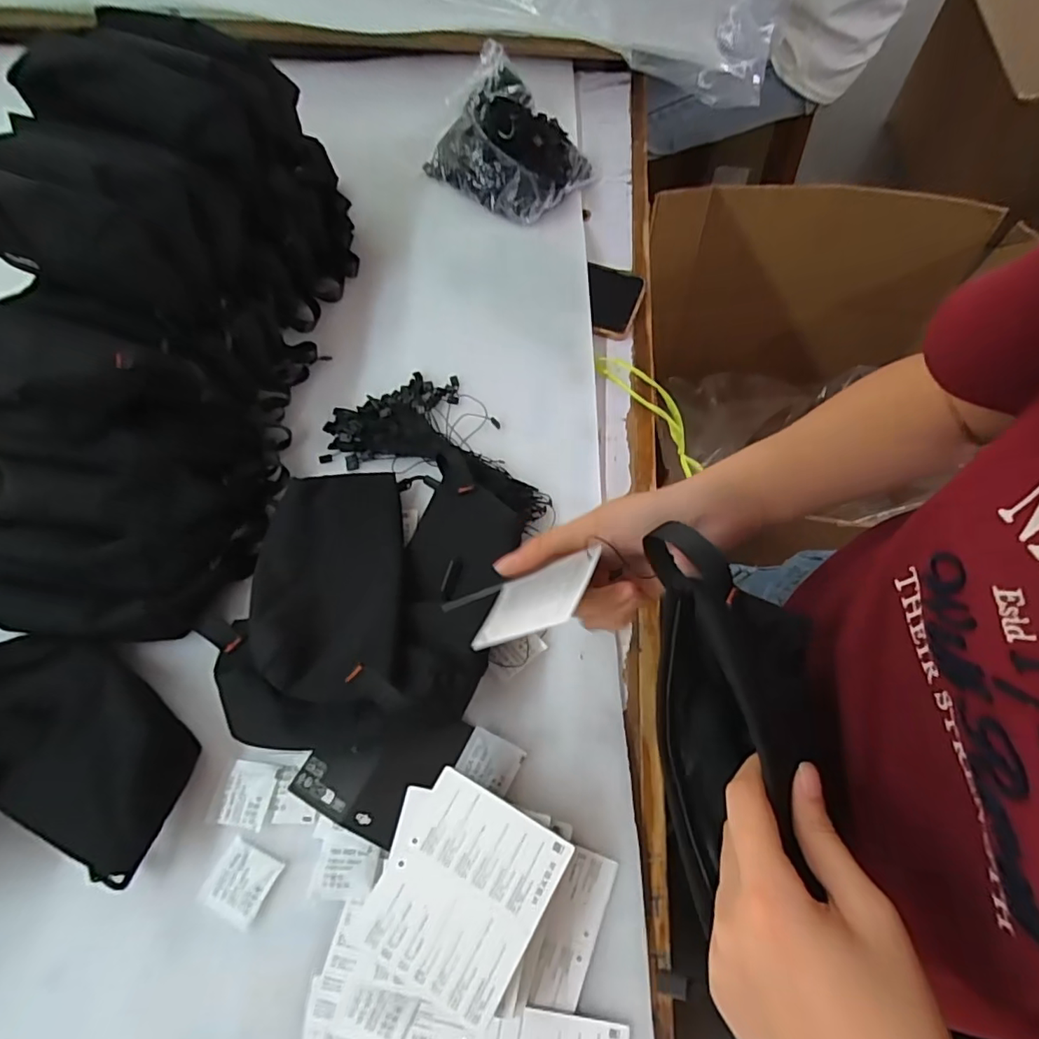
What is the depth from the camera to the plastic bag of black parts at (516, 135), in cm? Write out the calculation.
Edge pixels: (459, 109), (588, 181)
Real size across the view ≈ 15.3 cm
Size in pixels = sqrt((588 - 459)^2 + (181 - 109)^2) = 148 px
Focal length ≈ 550 px
Depth = focal length * real size / size in pixels = 550 * 15.3 / 148 = 56.9 cm
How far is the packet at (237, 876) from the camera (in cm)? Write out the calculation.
Edge pixels: (256, 843), (214, 914)
Real size across the view ≈ 5.3 cm
Size in pixels = sqrt((256 - 214)^2 + (914 - 843)^2) = 82 px
Depth = focal length * real size / size in pixels = 550 * 5.3 / 82 = 35.5 cm
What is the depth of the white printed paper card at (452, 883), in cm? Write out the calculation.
Edge pixels: (506, 801), (409, 992)
Real size across the view ≈ 12.3 cm
Size in pixels = sqrt((506 - 409)^2 + (992 - 801)^2) = 214 px
Depth = focal length * real size / size in pixels = 550 * 12.3 / 214 = 31.6 cm
